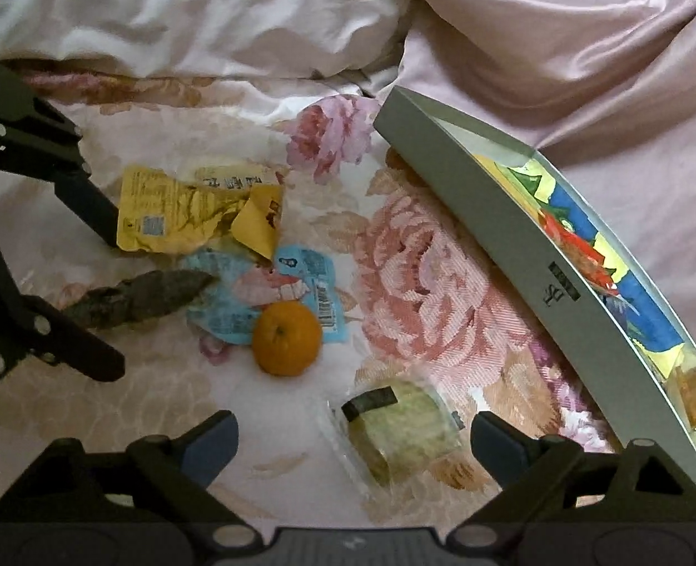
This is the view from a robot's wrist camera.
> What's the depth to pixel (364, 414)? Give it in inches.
7.1 in.
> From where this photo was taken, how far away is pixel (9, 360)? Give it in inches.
3.8 in.
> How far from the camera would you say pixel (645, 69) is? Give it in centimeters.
31.3 cm.
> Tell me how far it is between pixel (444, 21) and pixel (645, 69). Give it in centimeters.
22.7 cm.
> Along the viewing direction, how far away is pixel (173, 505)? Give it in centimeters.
5.9 cm.
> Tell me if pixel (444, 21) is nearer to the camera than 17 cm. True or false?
False.
